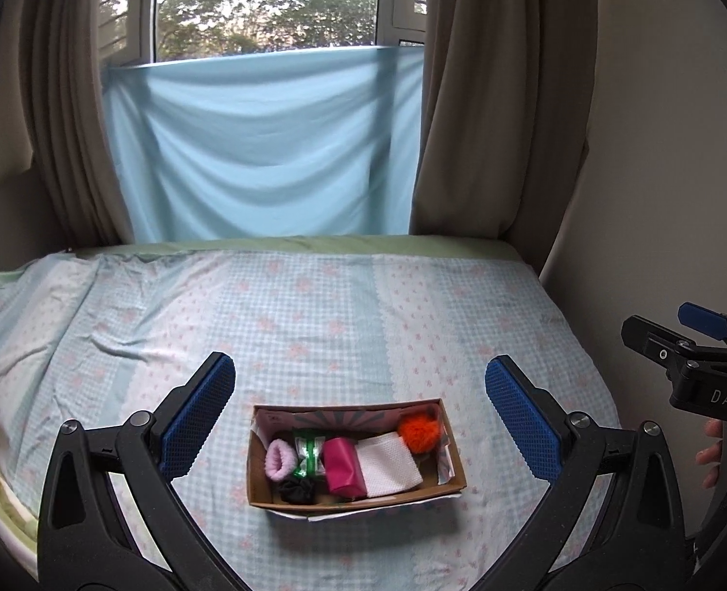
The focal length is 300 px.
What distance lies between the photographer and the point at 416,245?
3.113ft

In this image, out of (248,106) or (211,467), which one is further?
(248,106)

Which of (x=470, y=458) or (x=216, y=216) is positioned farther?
(x=216, y=216)

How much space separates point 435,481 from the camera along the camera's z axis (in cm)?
44.9

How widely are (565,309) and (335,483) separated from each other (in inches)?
38.17

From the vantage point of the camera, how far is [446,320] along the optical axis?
73.0 cm

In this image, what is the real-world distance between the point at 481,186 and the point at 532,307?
0.412 metres

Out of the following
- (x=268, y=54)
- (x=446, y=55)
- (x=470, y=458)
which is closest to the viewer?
(x=470, y=458)

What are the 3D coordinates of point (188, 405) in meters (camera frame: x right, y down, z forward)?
(-0.057, 0.038, 0.082)

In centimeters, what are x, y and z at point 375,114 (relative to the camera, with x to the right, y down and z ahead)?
(4.3, -62.2, 90.1)

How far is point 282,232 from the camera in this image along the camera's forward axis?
118.9 centimetres

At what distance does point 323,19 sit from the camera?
66.1cm

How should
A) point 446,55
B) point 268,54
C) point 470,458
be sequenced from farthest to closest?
point 268,54
point 446,55
point 470,458

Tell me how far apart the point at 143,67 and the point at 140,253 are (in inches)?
28.11

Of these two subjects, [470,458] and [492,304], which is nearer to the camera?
[470,458]

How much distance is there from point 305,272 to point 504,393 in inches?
30.03

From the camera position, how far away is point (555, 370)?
2.009 ft

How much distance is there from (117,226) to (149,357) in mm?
696

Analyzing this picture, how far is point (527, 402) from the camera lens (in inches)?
3.33

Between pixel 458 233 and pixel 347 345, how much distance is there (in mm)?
605

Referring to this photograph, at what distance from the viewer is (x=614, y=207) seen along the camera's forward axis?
0.639 metres

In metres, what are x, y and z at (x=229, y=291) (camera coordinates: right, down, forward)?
(-0.365, -0.006, 0.763)

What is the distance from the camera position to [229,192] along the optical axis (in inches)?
40.94
